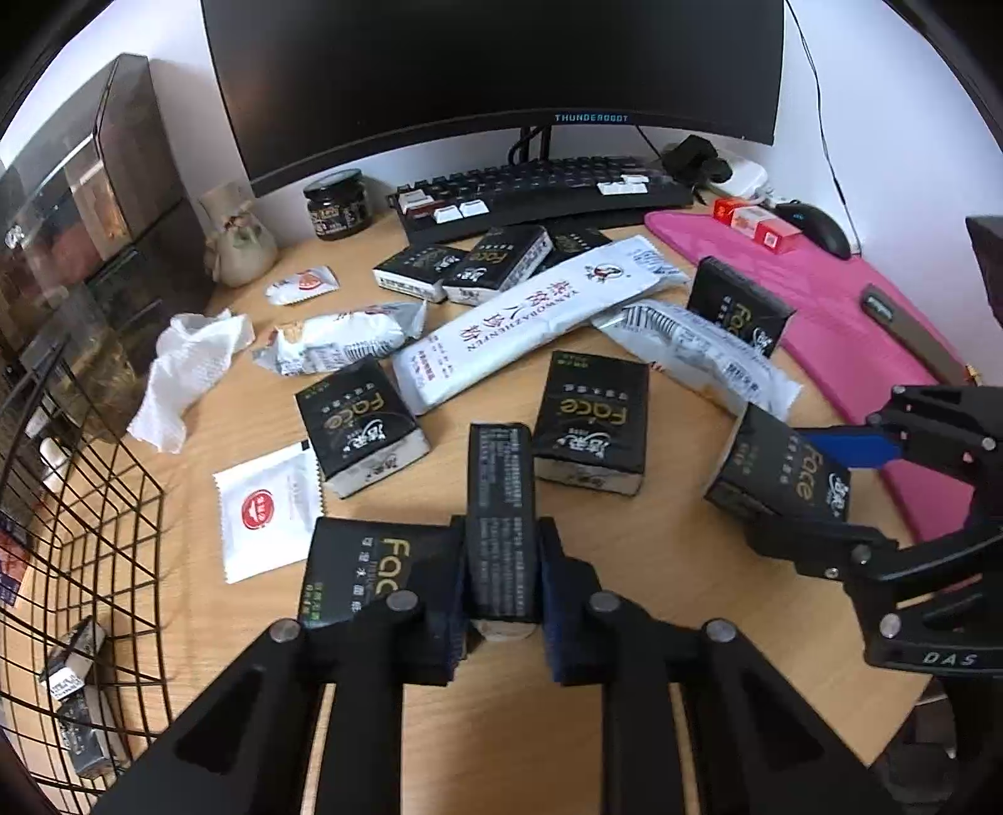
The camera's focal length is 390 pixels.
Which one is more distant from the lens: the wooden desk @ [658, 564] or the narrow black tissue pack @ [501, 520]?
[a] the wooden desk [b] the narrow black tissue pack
[a]
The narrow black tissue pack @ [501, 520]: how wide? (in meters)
0.019 meters.
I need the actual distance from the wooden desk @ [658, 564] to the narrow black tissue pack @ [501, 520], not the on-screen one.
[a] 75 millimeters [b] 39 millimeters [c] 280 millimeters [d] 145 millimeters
[a]
